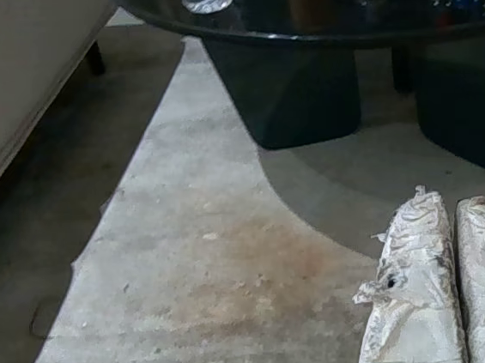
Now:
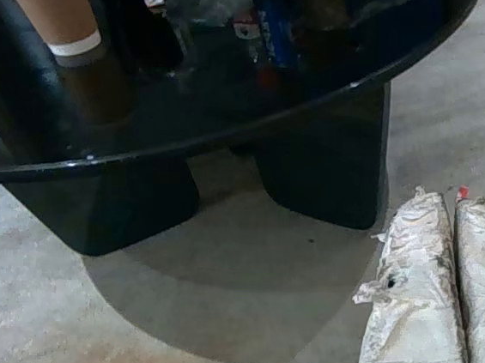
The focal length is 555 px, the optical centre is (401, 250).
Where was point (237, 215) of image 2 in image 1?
[388, 140]
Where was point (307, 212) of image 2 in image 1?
[450, 148]
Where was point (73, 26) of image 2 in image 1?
out of view
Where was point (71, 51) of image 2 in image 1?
out of view
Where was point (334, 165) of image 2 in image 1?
out of view
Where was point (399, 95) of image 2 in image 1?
out of view
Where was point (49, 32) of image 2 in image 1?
out of view
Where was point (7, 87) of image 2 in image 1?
out of view
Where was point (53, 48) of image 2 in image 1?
out of view
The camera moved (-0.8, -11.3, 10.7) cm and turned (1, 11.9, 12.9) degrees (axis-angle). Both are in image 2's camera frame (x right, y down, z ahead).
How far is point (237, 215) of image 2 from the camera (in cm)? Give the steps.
In image 1: (388, 140)
Lens distortion: small
Corrected for the turn = (388, 140) rotated by (-1, -11.9, -12.9) degrees = (247, 166)
Disparity in y = 166 - 215 = -49 px
Pixels from centre = 166 - 250 = -84 px
Depth = (focal length * move down - pixels from centre * move ahead) / disparity = (555 * (-11.3) - (-84) * 10.7) / (-49) = (-6271.5 - (-898.8)) / (-49) = -5372.7 / (-49) = 109.6 cm
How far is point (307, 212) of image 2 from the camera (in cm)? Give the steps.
In image 1: (450, 148)
Lens distortion: small
Corrected for the turn = (450, 148) rotated by (-1, -11.9, -12.9) degrees = (312, 162)
Disparity in y = 162 - 212 = -50 px
Pixels from centre = 162 - 250 = -88 px
Depth = (focal length * move down - pixels from centre * move ahead) / disparity = (555 * (-11.3) - (-88) * 10.7) / (-50) = (-6271.5 - (-941.6)) / (-50) = -5329.9 / (-50) = 106.6 cm
